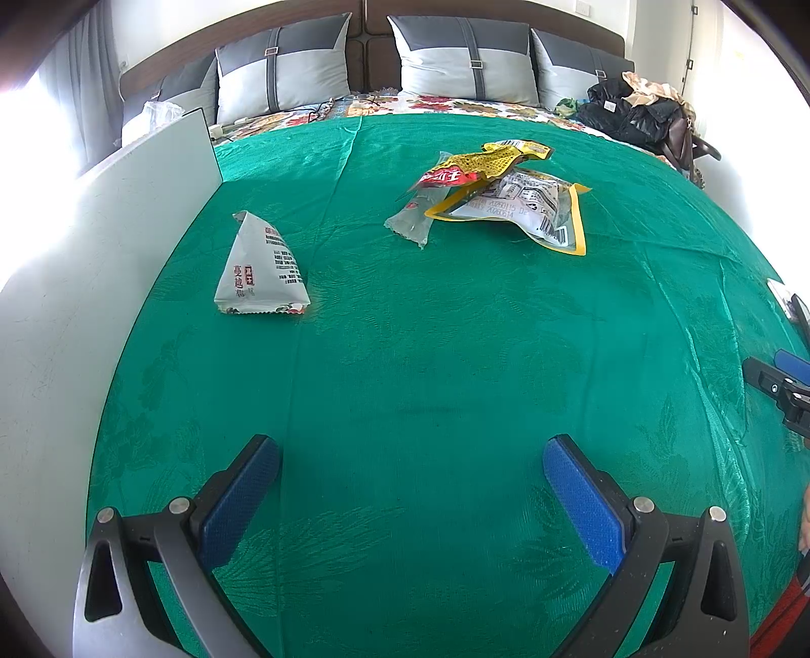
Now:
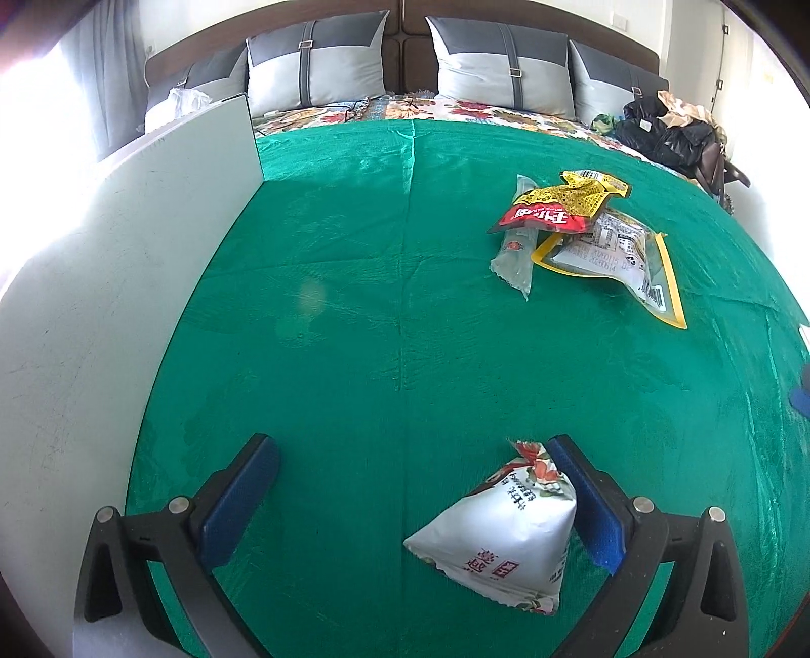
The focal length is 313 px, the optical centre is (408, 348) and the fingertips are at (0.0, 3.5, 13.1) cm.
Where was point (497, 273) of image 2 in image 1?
[394, 229]
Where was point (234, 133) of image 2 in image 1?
[193, 143]
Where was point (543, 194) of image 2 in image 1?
[445, 162]
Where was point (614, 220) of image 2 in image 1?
[524, 177]
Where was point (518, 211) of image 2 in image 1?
[422, 178]
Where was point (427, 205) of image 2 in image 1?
[352, 187]
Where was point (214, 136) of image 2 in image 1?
[175, 148]
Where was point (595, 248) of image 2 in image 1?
[493, 200]
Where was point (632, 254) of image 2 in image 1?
[535, 201]
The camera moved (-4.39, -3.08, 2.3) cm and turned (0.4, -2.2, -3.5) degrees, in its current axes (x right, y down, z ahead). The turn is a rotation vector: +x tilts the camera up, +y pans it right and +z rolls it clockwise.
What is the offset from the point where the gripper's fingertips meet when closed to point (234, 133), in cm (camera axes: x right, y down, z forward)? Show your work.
Match in image 1: (193, 143)
Lens distortion: too large to triangulate
Depth by eye ≈ 18.0 cm
Right of the camera ≈ -14.2 cm
Down from the camera ≈ -17.6 cm
Offset = (right, down, depth) − fingertips = (-14.2, -17.6, 18.0) − (0.0, 3.5, 13.1) = (-14.2, -21.1, 4.9) cm
Between the fingers? no
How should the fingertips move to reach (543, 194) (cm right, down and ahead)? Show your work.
Match in image 1: (445, 162)
Lens distortion: too large to triangulate
Depth by eye ≈ 17.2 cm
Right of the camera ≈ 8.8 cm
Down from the camera ≈ -10.0 cm
Offset = (right, down, depth) − fingertips = (8.8, -10.0, 17.2) − (0.0, 3.5, 13.1) = (8.8, -13.5, 4.1) cm
Between the fingers? no
